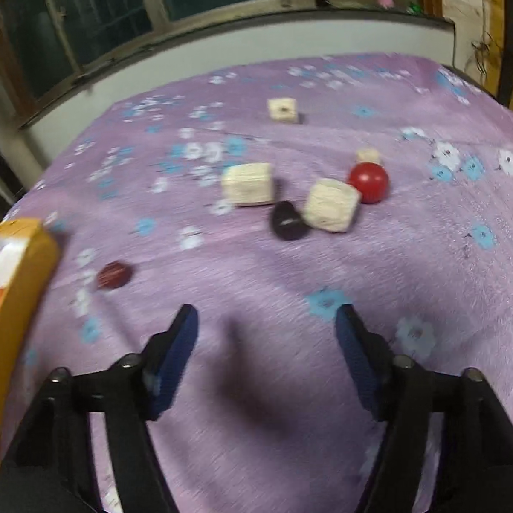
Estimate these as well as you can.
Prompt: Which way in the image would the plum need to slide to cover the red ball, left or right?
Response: right

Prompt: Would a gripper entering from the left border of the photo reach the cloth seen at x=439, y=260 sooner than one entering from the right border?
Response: no

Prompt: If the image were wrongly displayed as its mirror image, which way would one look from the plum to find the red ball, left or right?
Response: left

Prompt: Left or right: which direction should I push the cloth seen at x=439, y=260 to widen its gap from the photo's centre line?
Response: right

